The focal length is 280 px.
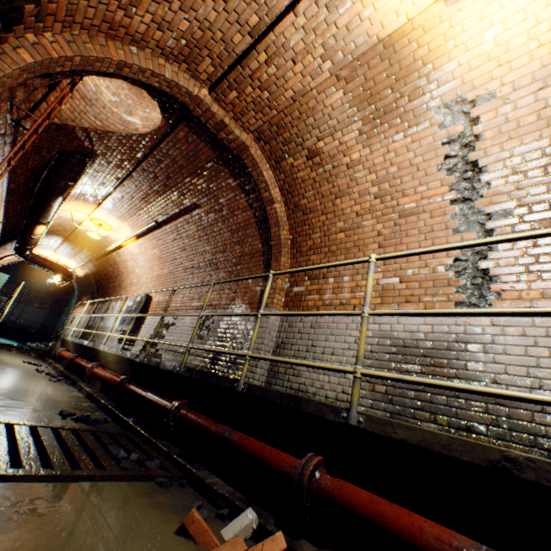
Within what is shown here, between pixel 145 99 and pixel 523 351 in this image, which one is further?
pixel 145 99

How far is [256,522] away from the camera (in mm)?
1958

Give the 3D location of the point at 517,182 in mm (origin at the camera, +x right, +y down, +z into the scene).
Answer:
(2622, -1001, 2980)

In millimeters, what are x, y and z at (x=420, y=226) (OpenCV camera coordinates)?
(1916, -642, 3639)

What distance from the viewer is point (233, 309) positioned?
19.4 feet

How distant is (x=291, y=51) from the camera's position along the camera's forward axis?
338cm

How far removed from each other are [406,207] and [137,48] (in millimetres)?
4070

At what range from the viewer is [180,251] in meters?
8.20

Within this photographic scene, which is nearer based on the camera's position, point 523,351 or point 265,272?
point 523,351

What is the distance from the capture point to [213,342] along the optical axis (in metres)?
5.88

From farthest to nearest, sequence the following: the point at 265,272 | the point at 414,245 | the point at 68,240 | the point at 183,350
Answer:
the point at 68,240 → the point at 183,350 → the point at 265,272 → the point at 414,245

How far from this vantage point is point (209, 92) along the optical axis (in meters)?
4.21

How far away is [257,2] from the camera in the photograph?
3.07 metres

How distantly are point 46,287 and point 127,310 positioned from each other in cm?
1673

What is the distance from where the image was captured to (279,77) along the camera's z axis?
12.1 feet

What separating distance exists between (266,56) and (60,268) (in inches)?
574

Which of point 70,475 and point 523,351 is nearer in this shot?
point 70,475

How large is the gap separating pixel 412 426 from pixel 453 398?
144cm

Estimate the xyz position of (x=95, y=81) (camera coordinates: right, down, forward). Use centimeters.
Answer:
(-326, -353, 501)

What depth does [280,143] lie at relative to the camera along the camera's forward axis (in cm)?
465

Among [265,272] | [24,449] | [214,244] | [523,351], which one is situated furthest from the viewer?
[214,244]

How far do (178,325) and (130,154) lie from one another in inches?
165

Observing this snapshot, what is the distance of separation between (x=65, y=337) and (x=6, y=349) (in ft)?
9.02
